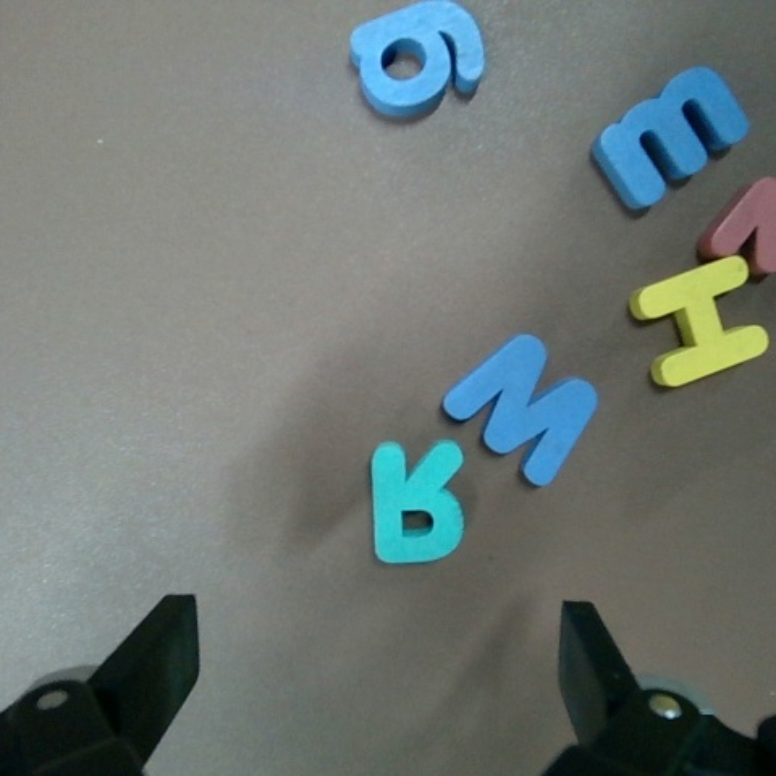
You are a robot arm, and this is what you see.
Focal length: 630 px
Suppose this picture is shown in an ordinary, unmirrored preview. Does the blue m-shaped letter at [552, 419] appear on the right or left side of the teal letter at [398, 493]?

Right.

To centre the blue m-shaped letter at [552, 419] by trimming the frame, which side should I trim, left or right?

Left.

